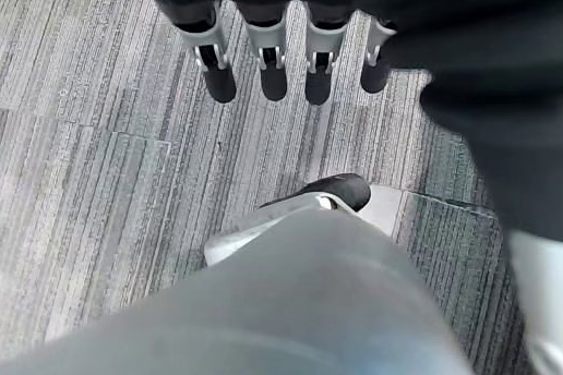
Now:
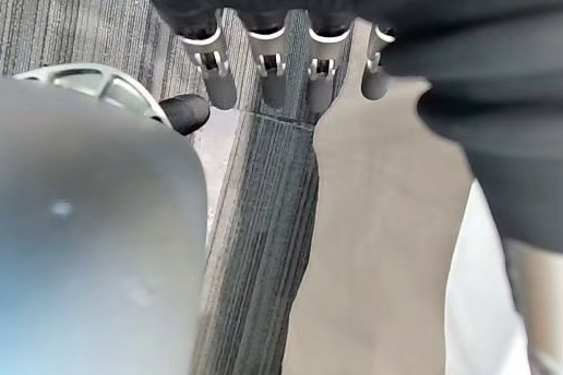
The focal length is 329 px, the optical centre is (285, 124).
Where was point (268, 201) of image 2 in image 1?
[438, 305]
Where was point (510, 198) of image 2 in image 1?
on the gripper
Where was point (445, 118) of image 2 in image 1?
on the gripper
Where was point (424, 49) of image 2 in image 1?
on the gripper
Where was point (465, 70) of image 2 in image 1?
on the gripper
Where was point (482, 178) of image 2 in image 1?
on the gripper
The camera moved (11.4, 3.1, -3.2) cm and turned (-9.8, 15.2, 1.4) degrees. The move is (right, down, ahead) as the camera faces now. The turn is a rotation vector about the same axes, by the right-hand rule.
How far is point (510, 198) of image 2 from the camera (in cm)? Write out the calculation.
Same point in image 1: it moves with the camera, so can't triangulate
Depth by eye ≈ 6.7 cm
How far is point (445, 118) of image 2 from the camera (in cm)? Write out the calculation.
Same point in image 1: it moves with the camera, so can't triangulate
Depth by eye ≈ 6.8 cm
